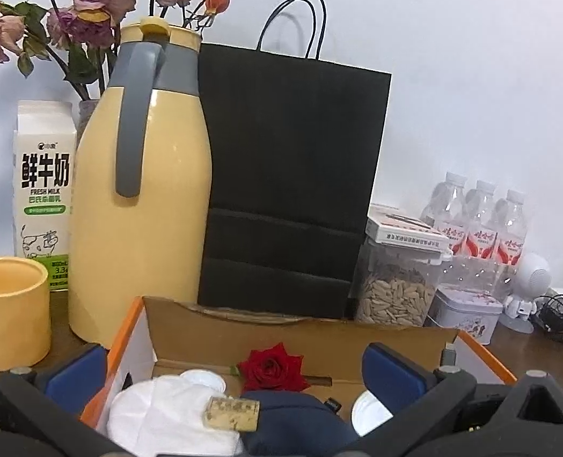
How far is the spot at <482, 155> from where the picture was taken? 0.61m
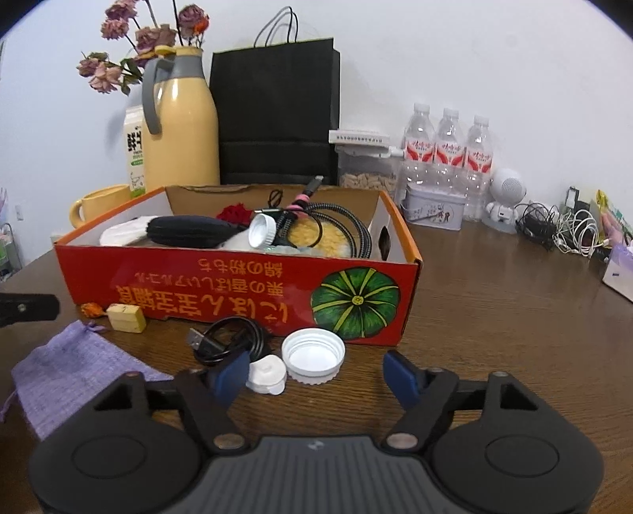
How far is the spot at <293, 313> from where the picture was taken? 0.20m
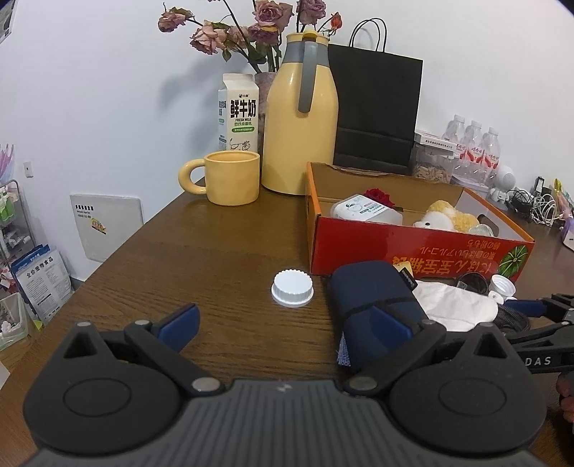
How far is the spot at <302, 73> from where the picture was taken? 0.36m
